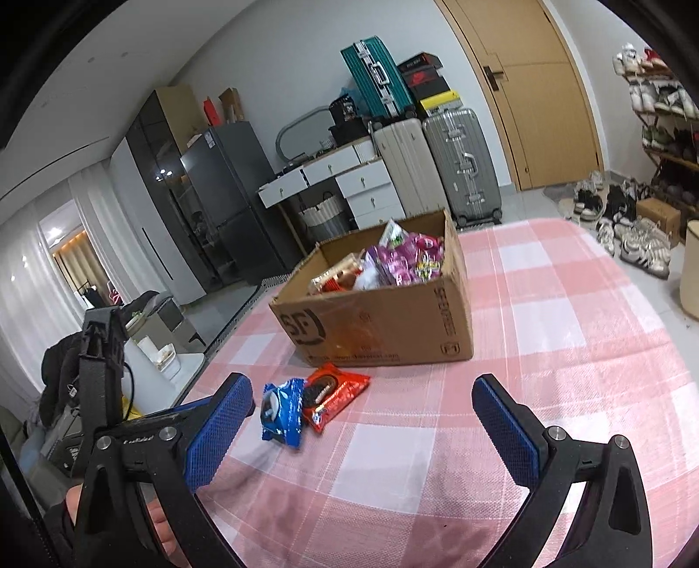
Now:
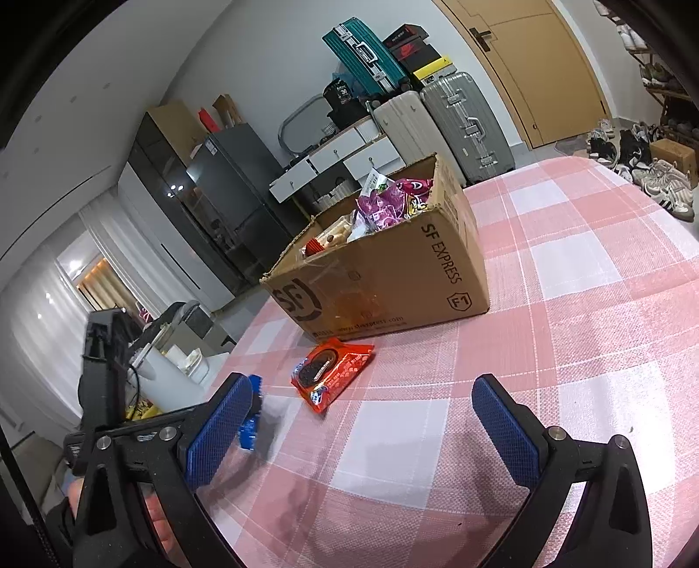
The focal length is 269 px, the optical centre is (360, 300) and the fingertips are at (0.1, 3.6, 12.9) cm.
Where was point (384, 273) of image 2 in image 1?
[391, 319]
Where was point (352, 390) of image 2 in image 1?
[347, 413]
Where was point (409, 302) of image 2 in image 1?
[407, 344]
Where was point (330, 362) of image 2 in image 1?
[329, 387]
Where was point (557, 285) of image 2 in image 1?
[531, 343]
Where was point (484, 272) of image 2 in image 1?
[471, 324]
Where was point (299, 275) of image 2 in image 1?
[312, 307]
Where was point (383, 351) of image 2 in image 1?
[377, 382]
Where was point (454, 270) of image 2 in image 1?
[451, 324]
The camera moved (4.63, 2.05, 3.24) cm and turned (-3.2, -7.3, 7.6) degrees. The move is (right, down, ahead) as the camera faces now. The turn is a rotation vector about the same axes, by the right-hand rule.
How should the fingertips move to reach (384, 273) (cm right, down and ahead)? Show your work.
Same point in image 1: (391, 319)
Lens distortion: small
With the camera's turn undone = (391, 319) rotated by (3.2, 7.3, -7.6) degrees = (428, 298)
Parallax in x = 428 − 384 = 44 px
Pixels from centre = 428 − 360 = 68 px
Depth = (focal length × move right − pixels from centre × move ahead) / parallax = (269 × 4.63 − 68 × 3.24) / 44 = (1245.47 − 220.32) / 44 = 1025.15 / 44 = 23.3 cm
Right of the camera = (x − centre x) × depth / focal length = (384 − 360) × 23.3 / 269 = 2.1 cm
Down from the camera = (y − centre y) × depth / focal length = (273 − 300) × 23.3 / 269 = -2.3 cm
From the fingertips = (right, down, depth) − fingertips = (2.1, -2.3, 23.3) − (0.1, 3.6, 12.9) = (2.0, -5.9, 10.4) cm
If I closed now, would that point be between the fingertips? no
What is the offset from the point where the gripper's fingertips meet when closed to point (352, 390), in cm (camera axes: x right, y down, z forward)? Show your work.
Same point in image 1: (347, 413)
Lens distortion: small
With the camera's turn undone = (347, 413) rotated by (3.2, 7.3, -7.6) degrees = (395, 395)
Parallax in x = 395 − 352 = 43 px
Pixels from centre = 395 − 360 = 35 px
Depth = (focal length × move right − pixels from centre × move ahead) / parallax = (269 × 4.63 − 35 × 3.24) / 43 = (1245.47 − 113.4) / 43 = 1132.07 / 43 = 26.3 cm
Right of the camera ≈ -0.8 cm
Down from the camera ≈ 9.2 cm
From the fingertips = (right, down, depth) − fingertips = (-0.8, 9.2, 26.3) − (0.1, 3.6, 12.9) = (-0.9, 5.6, 13.4) cm
If I closed now, would that point be between the fingertips? no
